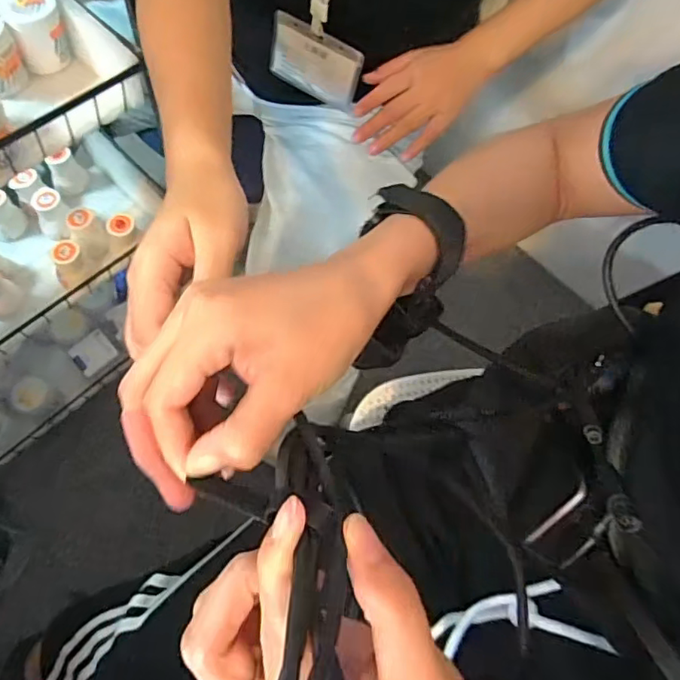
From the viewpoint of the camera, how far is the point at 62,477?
975mm

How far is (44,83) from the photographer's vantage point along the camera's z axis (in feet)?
1.792

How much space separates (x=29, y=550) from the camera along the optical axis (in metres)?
0.921

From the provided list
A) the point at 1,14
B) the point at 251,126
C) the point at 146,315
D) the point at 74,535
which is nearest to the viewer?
the point at 146,315

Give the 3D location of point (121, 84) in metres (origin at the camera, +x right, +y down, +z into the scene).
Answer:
(-0.214, -0.250, 0.496)

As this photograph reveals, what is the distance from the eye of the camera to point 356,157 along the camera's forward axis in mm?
633

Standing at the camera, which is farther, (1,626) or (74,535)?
(74,535)

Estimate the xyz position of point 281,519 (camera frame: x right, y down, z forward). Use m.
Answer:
(-0.020, 0.056, 0.190)

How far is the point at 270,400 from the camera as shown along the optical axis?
0.714 feet

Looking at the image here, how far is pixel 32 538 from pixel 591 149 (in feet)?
3.225

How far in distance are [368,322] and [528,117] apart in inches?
34.59

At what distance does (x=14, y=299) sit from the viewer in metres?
0.696

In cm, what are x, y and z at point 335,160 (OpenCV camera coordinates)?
(-0.7, -21.3, 63.5)

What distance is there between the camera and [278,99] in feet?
2.113

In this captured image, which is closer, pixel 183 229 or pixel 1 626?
pixel 183 229

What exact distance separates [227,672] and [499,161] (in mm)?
302

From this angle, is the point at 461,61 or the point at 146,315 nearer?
the point at 146,315

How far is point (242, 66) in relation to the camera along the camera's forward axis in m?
0.613

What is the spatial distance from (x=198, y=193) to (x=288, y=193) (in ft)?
1.161

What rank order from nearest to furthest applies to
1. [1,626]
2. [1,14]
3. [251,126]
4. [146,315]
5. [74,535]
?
[146,315] < [1,14] < [251,126] < [1,626] < [74,535]

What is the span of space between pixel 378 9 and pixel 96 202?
487 millimetres

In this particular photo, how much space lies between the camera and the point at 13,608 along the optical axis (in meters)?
0.880

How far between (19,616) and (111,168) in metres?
0.695
